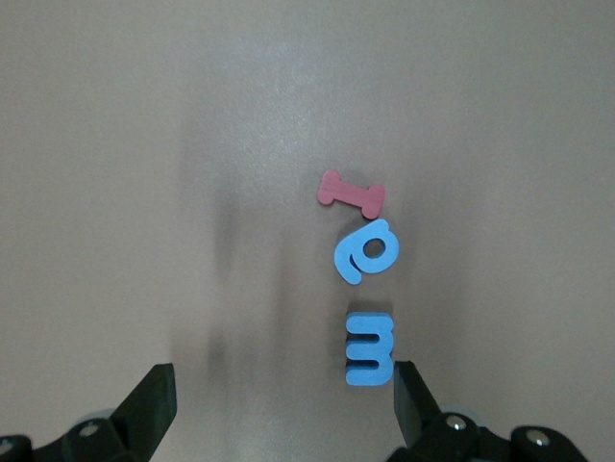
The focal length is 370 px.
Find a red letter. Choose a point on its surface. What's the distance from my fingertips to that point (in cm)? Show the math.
Where the fingertips would meet: at (285, 368), depth ≈ 16.4 cm
Red letter: at (351, 193), depth ≈ 18.4 cm
Ahead = object depth − fingertip depth = 18.4 − 16.4 = 2.0 cm
Right of the fingertips ≈ 3.1 cm
Down from the fingertips ≈ -7.9 cm
Total distance = √(ahead² + right² + down²) = √(2.0² + 3.1² + (-7.9)²) = 8.7 cm
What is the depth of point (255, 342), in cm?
19.8
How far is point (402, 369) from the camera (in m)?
0.139
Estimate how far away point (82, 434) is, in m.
0.101
